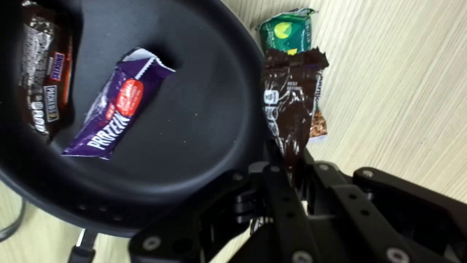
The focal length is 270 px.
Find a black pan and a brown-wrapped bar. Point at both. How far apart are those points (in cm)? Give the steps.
Black pan: pixel (204, 109), depth ≈ 28.7 cm
Brown-wrapped bar: pixel (292, 98), depth ≈ 13.3 cm
Offset in the image plane ≈ 6.1 cm
Depth offset = 28.7 - 13.3 = 15.4 cm
Total distance = √(offset in the image plane² + depth offset²) = √(6.1² + 15.4²) = 16.6 cm
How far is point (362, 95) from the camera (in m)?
0.28
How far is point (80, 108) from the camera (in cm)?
28.7
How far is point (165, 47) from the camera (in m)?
0.26
